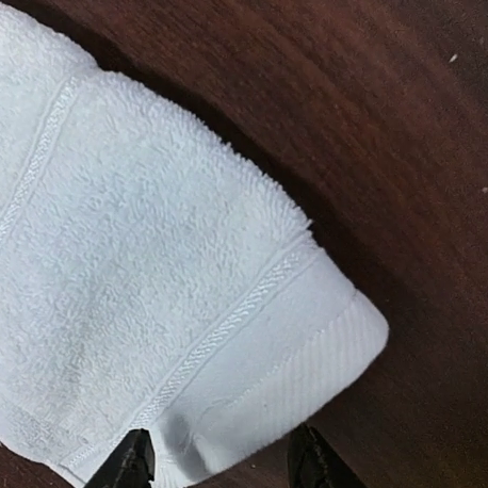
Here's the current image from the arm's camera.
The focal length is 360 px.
What's the spacing between the jaw tips and the towel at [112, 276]? Use a full sentence. -> The gap from the gripper tips to the towel is around 0.057 m.
